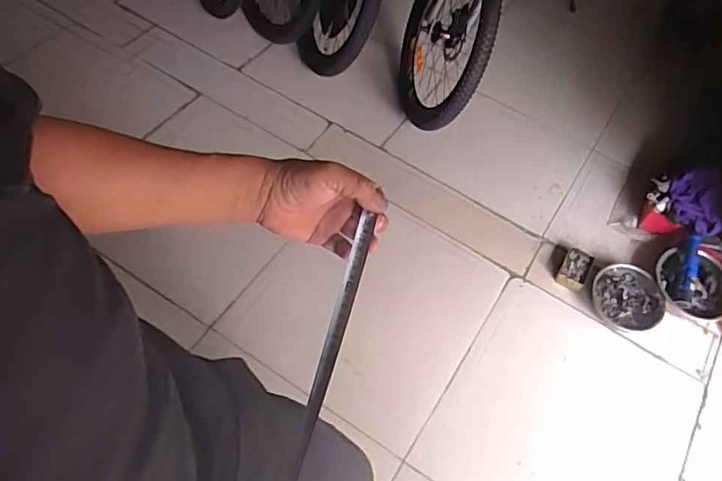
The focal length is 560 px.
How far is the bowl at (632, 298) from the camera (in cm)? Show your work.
Edge pixels: (590, 299), (664, 299)
True span across the view ≈ 21.2 cm
Apparent span = 664 − 590 = 74 px
Distance = focal length × true span ÷ apparent span = 560 × 21.2 ÷ 74 = 160.4 cm
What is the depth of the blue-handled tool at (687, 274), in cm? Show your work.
Edge pixels: (692, 232), (683, 308)
True span across the view ≈ 21.8 cm
Apparent span = √((692 − 683)² + (308 − 232)²) = 77 px
Distance = focal length × true span ÷ apparent span = 560 × 21.8 ÷ 77 = 158.5 cm
